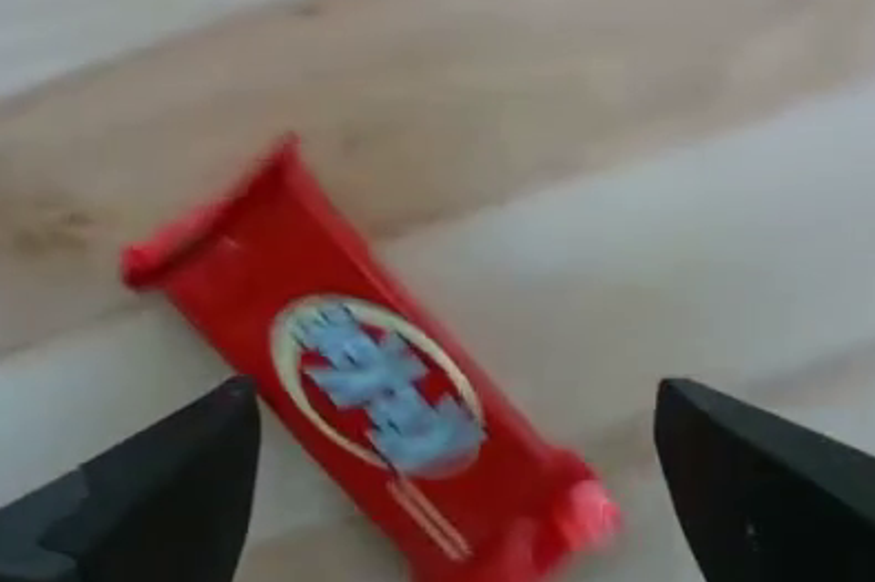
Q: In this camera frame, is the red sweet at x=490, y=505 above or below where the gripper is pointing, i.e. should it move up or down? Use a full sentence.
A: Judging by the wrist camera, the tool tip reaches alignment with the red sweet by moving down.
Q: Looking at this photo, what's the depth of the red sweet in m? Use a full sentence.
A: The red sweet appears at a camera distance of 0.119 m.
